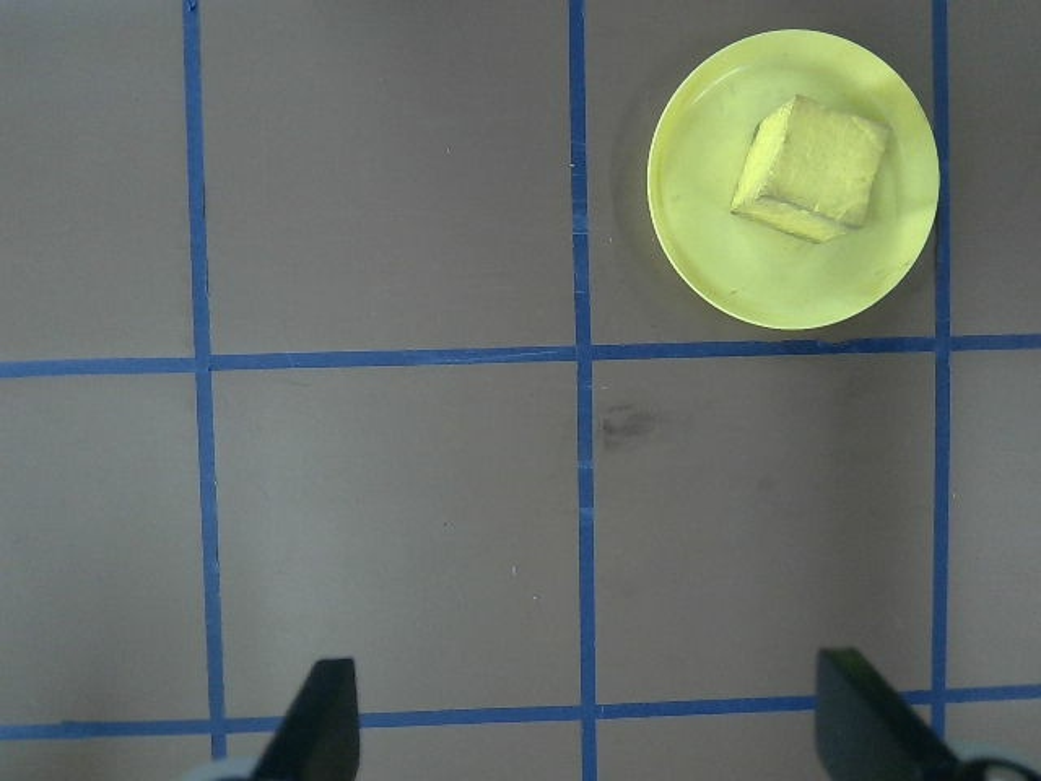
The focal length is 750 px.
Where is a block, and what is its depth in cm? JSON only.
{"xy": [815, 155], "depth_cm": 41.9}
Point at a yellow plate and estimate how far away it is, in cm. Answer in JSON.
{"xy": [768, 277], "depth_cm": 48.3}
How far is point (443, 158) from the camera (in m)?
0.47
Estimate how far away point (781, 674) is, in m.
0.50
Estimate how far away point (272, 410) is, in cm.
48.1
